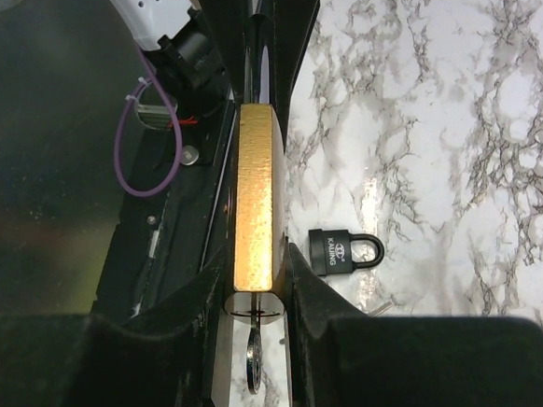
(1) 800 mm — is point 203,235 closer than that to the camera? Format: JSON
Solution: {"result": true}
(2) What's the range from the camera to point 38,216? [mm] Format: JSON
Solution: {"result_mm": 509}
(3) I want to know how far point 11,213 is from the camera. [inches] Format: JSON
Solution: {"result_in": 20.3}
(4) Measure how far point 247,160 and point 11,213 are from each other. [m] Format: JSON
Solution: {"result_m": 0.556}
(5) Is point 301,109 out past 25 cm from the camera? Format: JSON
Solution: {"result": true}
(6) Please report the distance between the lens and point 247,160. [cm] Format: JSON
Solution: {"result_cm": 9.3}
